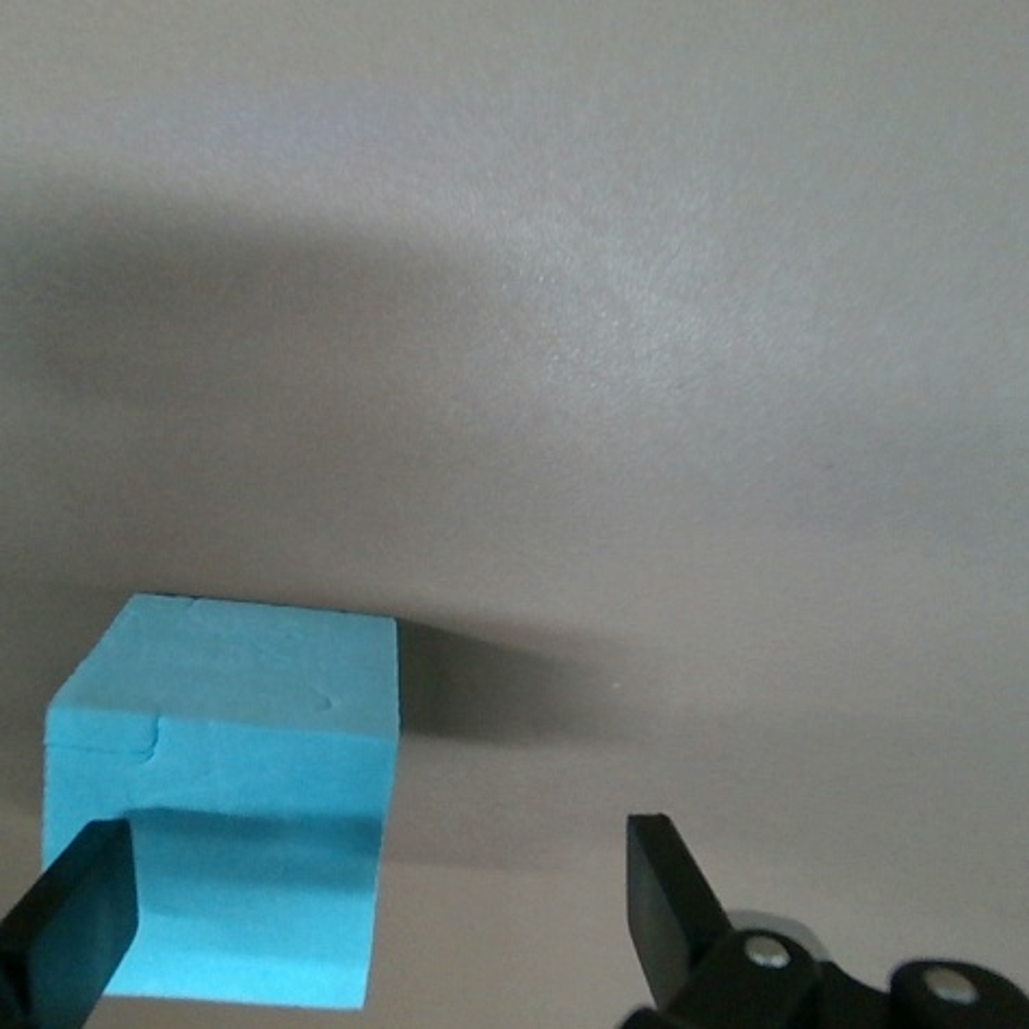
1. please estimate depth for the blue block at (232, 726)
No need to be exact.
6 inches
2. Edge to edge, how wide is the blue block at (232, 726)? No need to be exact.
2 inches
